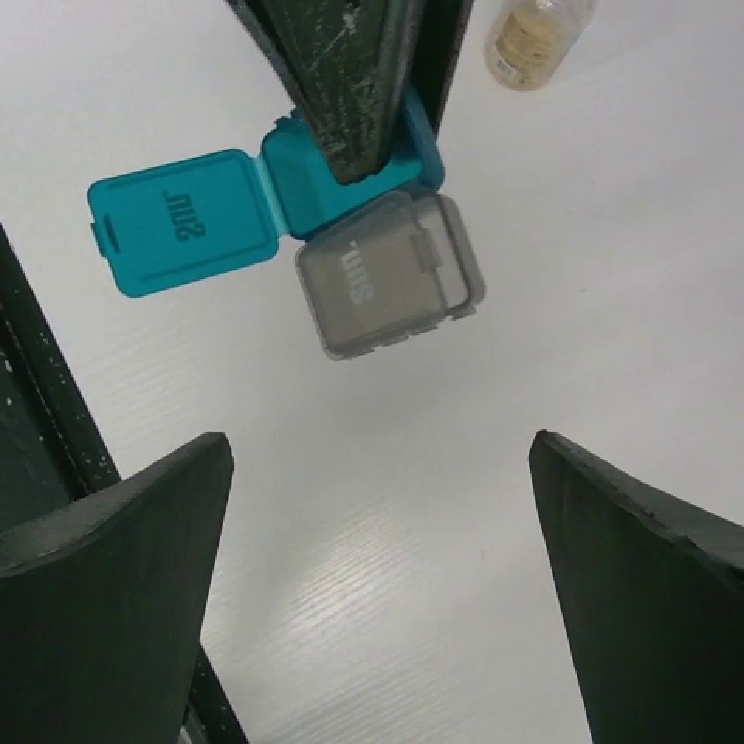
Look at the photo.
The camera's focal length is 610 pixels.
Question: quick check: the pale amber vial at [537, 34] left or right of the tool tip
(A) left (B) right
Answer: B

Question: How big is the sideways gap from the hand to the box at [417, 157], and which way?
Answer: 0.8 cm right

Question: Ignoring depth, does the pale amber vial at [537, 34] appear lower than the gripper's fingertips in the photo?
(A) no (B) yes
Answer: A

